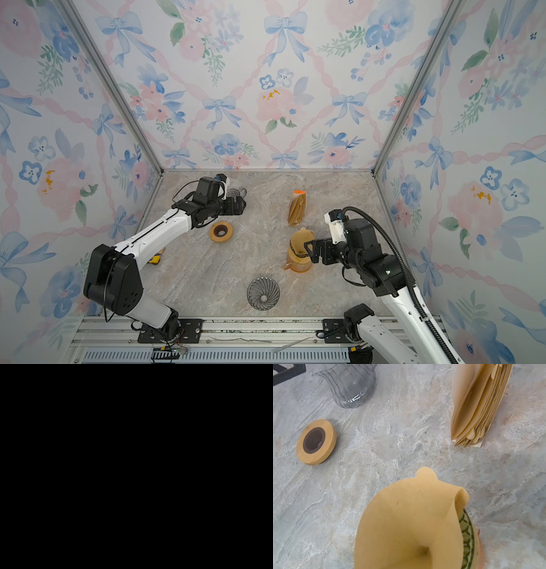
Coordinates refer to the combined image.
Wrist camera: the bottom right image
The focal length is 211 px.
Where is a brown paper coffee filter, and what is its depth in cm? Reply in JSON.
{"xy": [406, 544], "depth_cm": 21.3}
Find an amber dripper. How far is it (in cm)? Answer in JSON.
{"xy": [466, 547], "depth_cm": 15.1}
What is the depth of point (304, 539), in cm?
42.3
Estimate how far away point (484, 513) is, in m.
0.31
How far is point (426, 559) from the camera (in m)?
0.22
